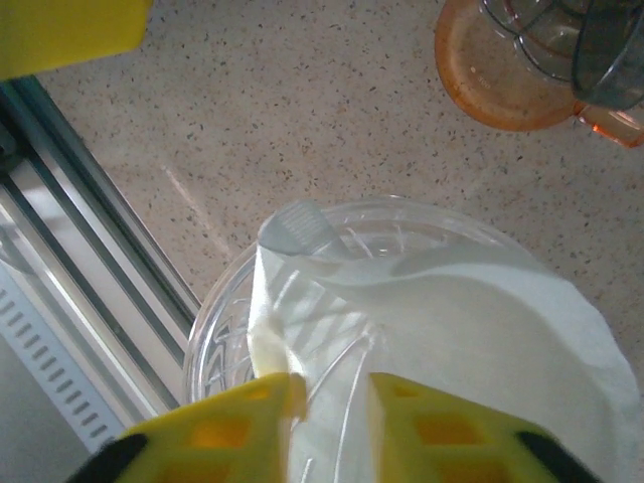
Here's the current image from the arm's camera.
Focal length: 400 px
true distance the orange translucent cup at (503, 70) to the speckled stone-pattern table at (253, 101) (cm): 16.2
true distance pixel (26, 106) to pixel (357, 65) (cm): 24.6
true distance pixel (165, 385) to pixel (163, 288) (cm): 7.6
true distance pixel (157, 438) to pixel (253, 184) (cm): 22.4
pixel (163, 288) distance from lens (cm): 29.1
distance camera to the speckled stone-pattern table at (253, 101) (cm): 26.7
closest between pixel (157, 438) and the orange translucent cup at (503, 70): pixel (157, 438)
